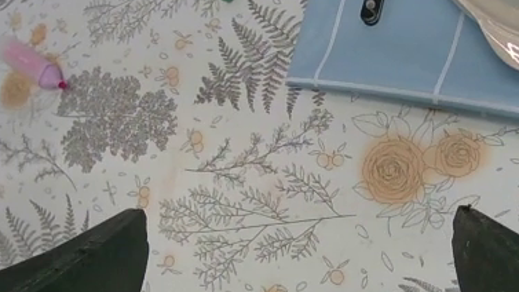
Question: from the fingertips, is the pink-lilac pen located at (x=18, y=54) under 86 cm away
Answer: yes

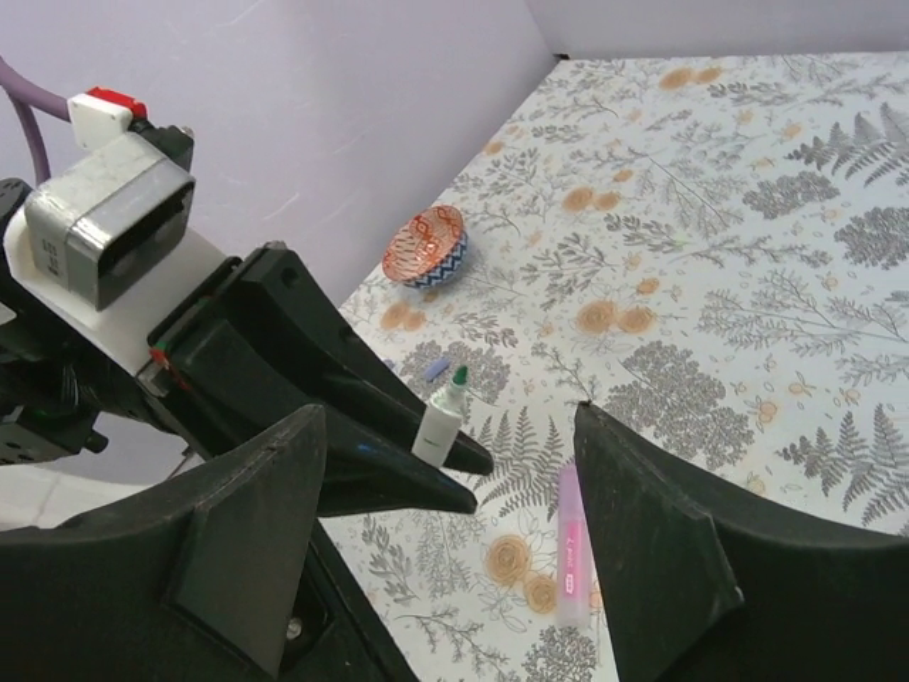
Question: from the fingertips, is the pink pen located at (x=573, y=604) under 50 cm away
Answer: yes

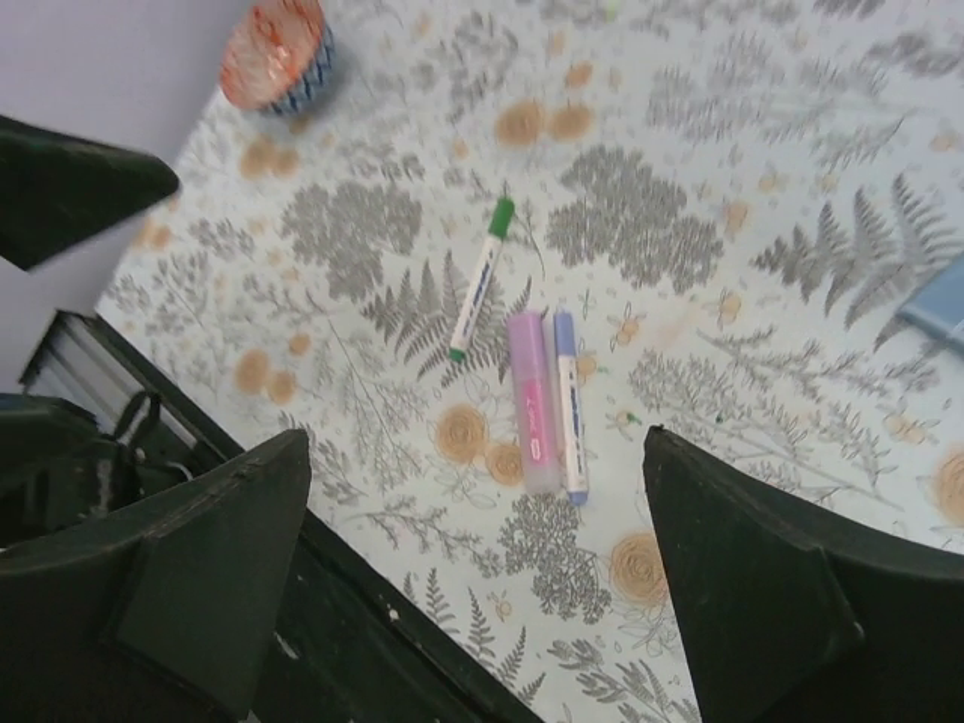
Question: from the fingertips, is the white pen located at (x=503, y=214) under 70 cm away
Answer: yes

